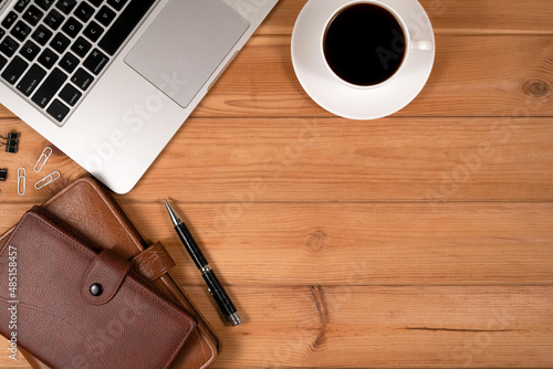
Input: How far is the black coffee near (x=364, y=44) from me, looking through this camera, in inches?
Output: roughly 23.1in
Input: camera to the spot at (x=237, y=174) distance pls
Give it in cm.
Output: roughly 65.1cm
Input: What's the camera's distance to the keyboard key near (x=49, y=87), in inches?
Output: roughly 24.0in
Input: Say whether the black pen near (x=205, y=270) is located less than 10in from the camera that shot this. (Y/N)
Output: N
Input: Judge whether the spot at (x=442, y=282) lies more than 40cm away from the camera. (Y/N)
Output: Y
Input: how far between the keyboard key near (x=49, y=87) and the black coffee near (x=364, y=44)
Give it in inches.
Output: roughly 11.6in
